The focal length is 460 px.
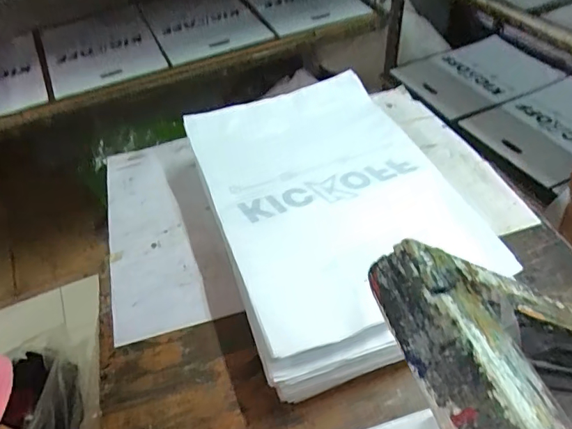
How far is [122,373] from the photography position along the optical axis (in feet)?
2.11

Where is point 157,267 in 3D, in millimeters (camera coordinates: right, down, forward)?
(-218, 89, 771)

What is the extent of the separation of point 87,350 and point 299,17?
5.186ft

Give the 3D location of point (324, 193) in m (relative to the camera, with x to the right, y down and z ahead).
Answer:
(0.062, -0.035, 0.757)

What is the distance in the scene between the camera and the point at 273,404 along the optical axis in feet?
1.99

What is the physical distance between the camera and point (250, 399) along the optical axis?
613mm

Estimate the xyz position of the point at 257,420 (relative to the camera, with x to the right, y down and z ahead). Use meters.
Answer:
(-0.037, 0.267, 0.595)

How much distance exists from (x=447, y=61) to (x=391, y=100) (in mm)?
801

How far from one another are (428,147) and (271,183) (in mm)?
340

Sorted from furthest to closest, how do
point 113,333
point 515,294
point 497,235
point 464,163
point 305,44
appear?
point 305,44, point 464,163, point 497,235, point 113,333, point 515,294

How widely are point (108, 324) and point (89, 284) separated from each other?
1.21 meters

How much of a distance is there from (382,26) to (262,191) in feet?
4.16

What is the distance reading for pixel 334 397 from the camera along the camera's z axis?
0.61 metres

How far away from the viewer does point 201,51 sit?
1.70 metres

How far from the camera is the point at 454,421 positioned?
0.624ft

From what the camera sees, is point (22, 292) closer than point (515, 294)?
No

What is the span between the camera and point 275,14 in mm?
2072

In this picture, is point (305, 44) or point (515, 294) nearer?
point (515, 294)

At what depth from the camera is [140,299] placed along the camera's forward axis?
0.72 metres

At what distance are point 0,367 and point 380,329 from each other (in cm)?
42.0

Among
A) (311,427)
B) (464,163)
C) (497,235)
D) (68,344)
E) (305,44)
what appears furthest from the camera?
(305,44)

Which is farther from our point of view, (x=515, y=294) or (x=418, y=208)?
(x=418, y=208)

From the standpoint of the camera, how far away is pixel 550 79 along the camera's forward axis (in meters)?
1.75
